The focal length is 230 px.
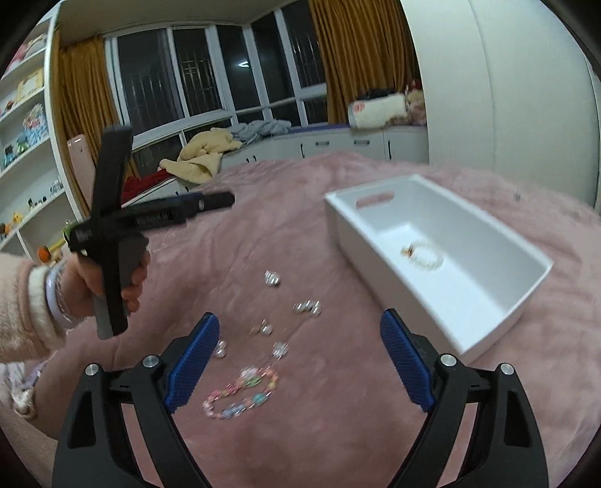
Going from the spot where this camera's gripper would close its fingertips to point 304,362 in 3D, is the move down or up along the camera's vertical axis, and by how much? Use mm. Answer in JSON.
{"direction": "down", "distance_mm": 90}

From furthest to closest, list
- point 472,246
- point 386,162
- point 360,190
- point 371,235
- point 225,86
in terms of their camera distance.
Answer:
point 225,86
point 386,162
point 360,190
point 472,246
point 371,235

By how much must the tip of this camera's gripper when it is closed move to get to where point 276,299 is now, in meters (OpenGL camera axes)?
(-0.035, -0.032, -0.184)

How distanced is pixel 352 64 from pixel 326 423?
2336mm

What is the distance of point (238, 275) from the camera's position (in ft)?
1.196

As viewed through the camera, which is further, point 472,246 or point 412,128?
point 412,128

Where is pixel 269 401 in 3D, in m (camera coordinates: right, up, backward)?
(-0.033, -0.159, -0.202)

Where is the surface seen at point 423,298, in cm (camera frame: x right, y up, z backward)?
(9.7, -3.9, -16.2)

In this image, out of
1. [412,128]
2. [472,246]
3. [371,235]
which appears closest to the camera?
[371,235]

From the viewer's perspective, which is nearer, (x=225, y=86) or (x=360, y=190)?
(x=360, y=190)

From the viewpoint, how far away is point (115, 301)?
0.577ft

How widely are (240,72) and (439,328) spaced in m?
3.113

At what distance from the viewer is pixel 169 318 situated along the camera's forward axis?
1.039 feet

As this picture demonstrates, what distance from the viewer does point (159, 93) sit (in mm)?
1548

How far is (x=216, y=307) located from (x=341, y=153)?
0.667 meters

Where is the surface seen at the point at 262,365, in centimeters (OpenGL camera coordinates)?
(-4.4, -13.3, -24.0)

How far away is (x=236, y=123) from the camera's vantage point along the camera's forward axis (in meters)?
2.306

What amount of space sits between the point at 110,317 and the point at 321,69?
2.697m

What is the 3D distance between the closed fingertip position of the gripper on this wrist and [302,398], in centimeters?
13.7

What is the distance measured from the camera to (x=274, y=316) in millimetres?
291

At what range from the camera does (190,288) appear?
0.362 m

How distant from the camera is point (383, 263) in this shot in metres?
0.223

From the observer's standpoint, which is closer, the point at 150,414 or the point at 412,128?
the point at 150,414

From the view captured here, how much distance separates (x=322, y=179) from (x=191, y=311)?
1.576ft

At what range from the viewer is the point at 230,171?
1.096 meters

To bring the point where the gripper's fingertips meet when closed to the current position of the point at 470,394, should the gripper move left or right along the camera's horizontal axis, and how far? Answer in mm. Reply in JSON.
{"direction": "right", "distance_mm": 59}

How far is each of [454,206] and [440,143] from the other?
1004 mm
